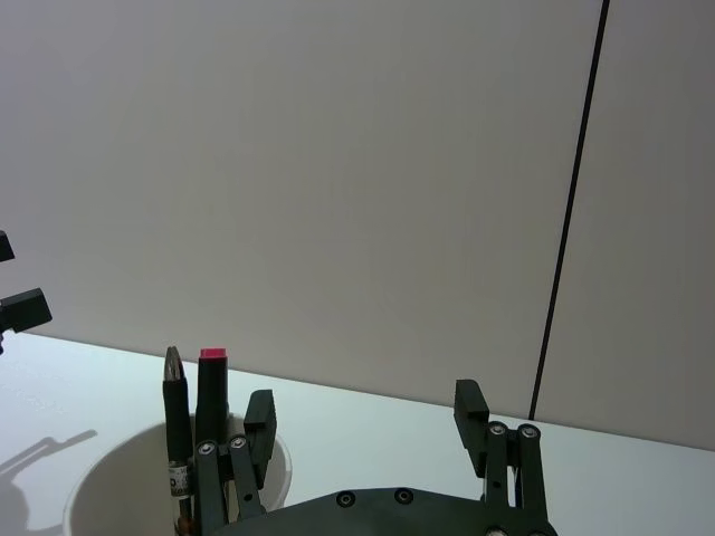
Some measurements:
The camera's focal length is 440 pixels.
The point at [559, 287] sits 35.2 cm from the camera.
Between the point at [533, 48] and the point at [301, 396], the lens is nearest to the point at [533, 48].
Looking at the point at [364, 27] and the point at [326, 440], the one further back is the point at [326, 440].
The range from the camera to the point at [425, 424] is 38.3 cm.
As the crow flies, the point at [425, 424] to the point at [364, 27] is 32.2 cm.
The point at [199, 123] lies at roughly 38.0 cm from the camera.
